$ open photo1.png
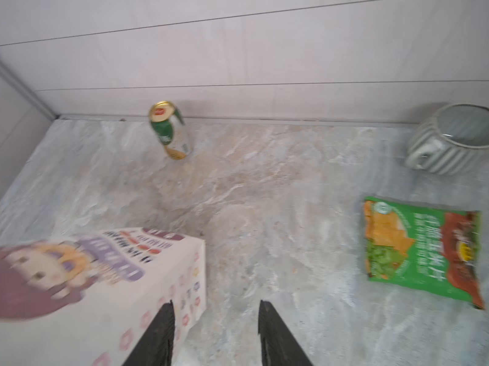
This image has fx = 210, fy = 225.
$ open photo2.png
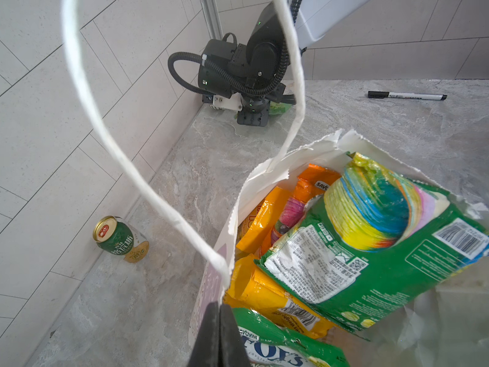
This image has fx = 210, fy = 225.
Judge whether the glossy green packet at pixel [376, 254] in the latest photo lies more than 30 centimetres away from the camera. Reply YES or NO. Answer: NO
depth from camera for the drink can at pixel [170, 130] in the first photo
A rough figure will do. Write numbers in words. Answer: forty centimetres
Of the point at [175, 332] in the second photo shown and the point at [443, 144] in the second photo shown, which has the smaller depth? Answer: the point at [175, 332] in the second photo shown
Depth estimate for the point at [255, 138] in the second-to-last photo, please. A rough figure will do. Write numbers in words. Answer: forty-nine centimetres
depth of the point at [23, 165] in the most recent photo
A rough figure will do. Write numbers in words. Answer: thirty-three centimetres
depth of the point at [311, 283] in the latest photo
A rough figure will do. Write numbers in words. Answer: twenty centimetres
